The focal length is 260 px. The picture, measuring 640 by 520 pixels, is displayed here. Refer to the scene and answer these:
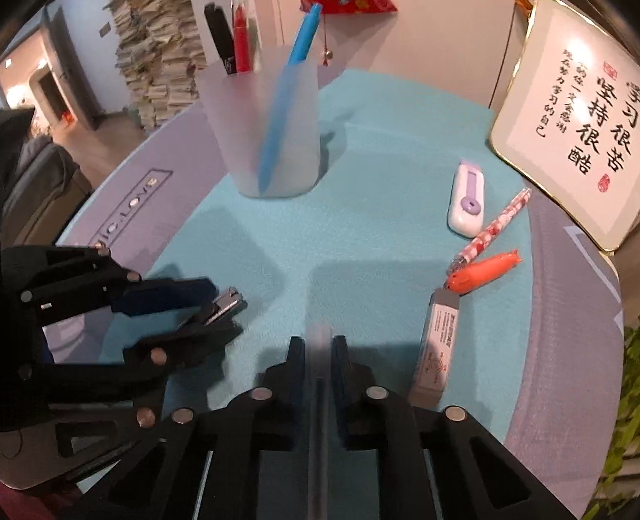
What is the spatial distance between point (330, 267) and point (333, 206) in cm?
4.7

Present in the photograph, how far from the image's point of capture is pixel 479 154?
0.678 ft

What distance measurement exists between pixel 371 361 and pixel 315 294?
47 millimetres

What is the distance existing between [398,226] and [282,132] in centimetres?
9.3

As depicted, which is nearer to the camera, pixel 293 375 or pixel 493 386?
pixel 293 375

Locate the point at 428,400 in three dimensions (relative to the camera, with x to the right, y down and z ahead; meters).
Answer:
(0.052, 0.066, 0.101)

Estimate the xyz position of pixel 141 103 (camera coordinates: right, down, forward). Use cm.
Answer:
(-101.6, -92.5, 101.3)

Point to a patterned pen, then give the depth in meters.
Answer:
(495, 226), 0.151 meters

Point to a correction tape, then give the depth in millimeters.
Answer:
[465,201], 151 millimeters

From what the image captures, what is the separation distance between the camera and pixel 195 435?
57 millimetres

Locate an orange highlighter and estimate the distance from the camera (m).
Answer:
(482, 272), 0.131 m

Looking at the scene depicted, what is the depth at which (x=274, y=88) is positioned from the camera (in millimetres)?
110

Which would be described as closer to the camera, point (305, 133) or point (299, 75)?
point (299, 75)

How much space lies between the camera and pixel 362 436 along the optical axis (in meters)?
0.063

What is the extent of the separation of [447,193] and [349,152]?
3.43 inches

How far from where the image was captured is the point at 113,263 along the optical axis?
4.01 inches

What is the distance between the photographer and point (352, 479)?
0.089 metres

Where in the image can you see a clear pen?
(319, 389)

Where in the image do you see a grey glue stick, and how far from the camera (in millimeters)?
(436, 352), 111 millimeters

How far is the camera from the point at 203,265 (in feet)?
0.505

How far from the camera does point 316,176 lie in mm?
184

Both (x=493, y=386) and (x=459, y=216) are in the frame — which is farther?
(x=459, y=216)
